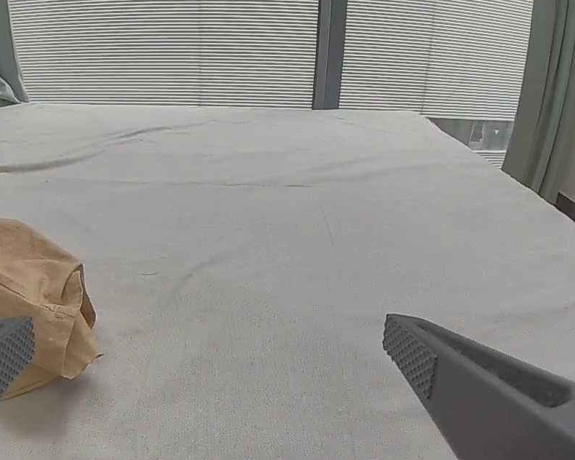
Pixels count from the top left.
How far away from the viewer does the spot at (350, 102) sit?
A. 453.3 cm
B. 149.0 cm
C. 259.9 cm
B
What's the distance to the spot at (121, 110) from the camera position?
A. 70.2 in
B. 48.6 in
B
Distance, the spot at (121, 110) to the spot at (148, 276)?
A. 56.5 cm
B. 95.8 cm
B
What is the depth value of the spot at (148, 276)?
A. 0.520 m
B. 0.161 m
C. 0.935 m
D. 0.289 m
A
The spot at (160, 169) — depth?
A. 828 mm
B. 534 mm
A
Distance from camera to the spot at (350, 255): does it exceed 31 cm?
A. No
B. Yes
B
